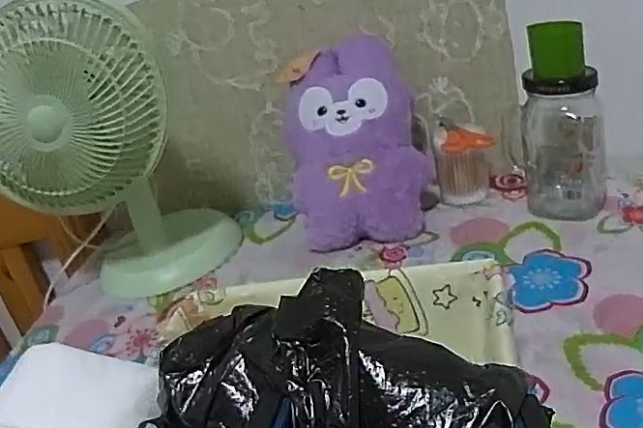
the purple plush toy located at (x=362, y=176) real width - 122 mm
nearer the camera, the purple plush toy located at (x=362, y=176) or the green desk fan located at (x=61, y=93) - The green desk fan
